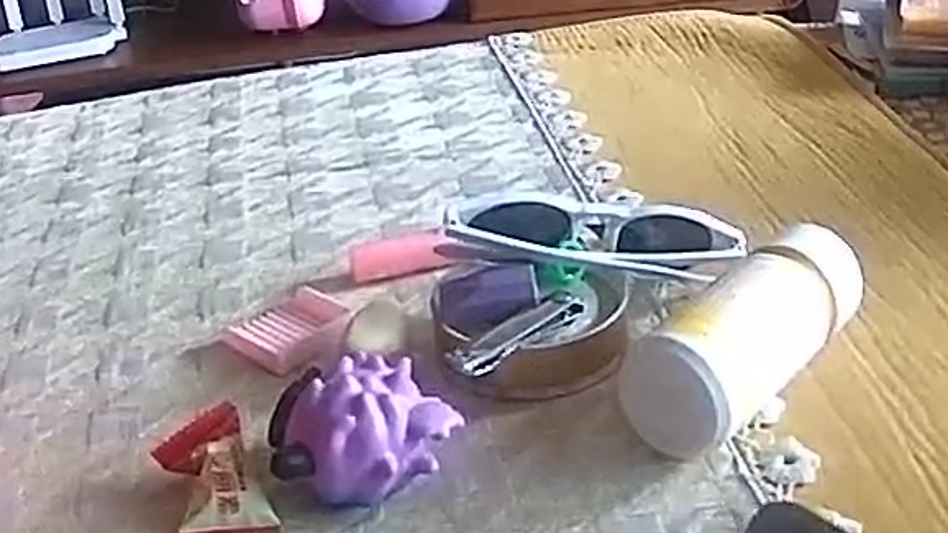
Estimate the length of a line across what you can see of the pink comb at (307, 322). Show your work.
Actual size ≈ 4.8 cm
Opposite edges: (244, 358), (344, 302)
Apparent size = √((344 - 244)² + (358 - 302)²) = 115 px
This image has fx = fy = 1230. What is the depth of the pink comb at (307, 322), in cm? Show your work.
Depth = focal length · actual size / apparent size = 1230 · 4.8 / 115 = 51.3 cm
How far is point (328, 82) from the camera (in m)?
0.766
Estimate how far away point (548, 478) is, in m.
0.399
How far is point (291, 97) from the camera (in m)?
0.750
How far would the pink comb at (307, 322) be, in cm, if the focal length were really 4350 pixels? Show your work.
Depth = focal length · actual size / apparent size = 4350 · 4.8 / 115 = 181.6 cm
